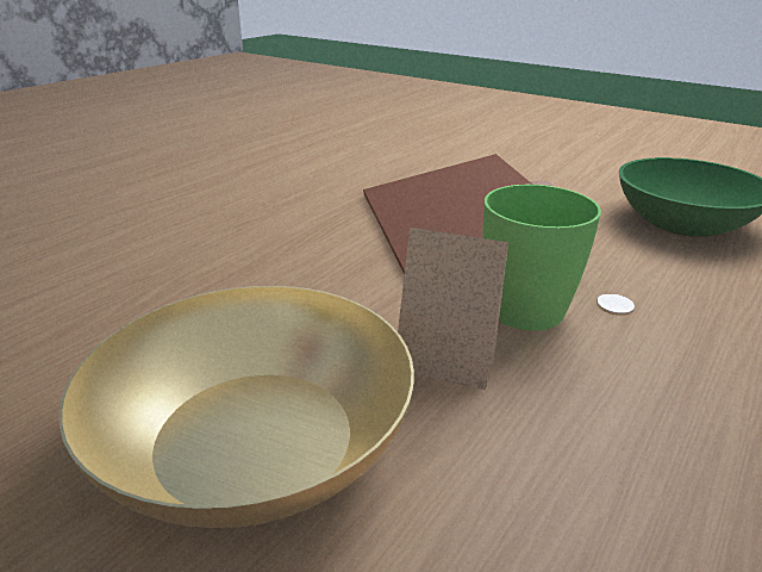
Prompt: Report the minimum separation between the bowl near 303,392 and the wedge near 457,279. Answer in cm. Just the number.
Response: 2.0

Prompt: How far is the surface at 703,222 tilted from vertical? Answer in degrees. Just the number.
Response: 32

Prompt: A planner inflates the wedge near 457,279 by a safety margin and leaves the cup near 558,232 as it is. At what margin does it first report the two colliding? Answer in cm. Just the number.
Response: 3.0

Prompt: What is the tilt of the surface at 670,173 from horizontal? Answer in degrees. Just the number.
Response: 62

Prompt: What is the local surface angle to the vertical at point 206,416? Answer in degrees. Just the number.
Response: 90

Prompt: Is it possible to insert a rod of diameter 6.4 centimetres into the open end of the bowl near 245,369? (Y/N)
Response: Y.

